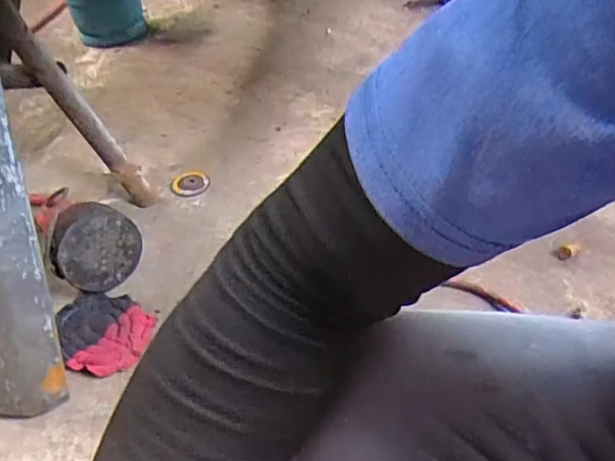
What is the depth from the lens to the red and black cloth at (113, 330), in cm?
88.8
